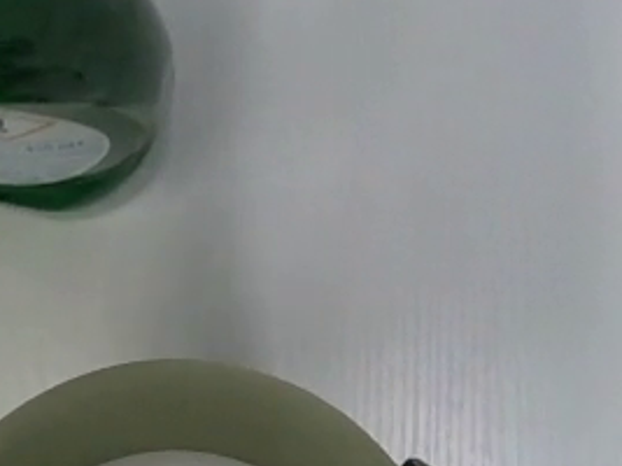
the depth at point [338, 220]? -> approximately 0.278 m
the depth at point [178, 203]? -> approximately 0.274 m
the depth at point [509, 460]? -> approximately 0.275 m
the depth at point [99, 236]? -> approximately 0.270 m
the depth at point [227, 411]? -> approximately 0.104 m
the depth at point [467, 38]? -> approximately 0.288 m
